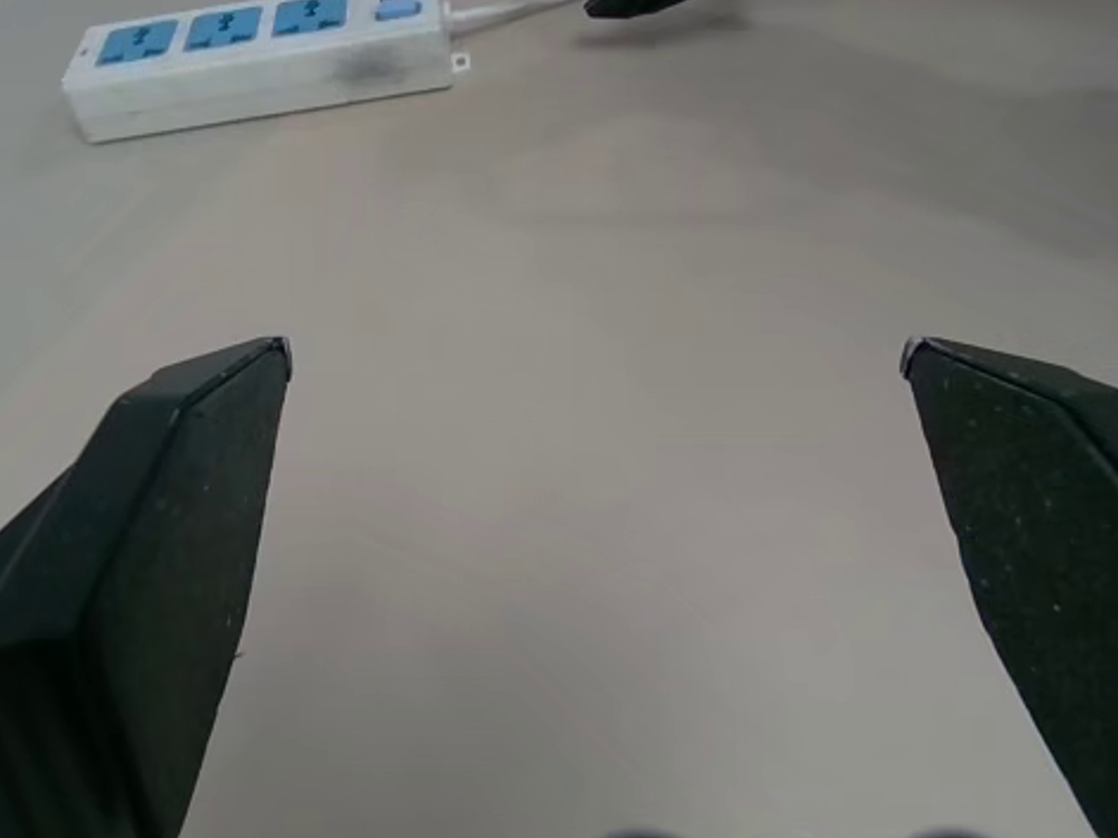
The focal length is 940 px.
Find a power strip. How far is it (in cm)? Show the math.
Location: (236, 60)
Opposite edges: (65, 88), (450, 28)
Span in the image = √((450 − 65)² + (88 − 28)²) = 390 px
True span ≈ 16.4 cm
Distance from the camera = focal length × true span ÷ span in the image = 940 × 16.4 ÷ 390 = 39.5 cm
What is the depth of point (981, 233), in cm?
31.7
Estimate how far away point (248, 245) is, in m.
0.36
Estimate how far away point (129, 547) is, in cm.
6.4
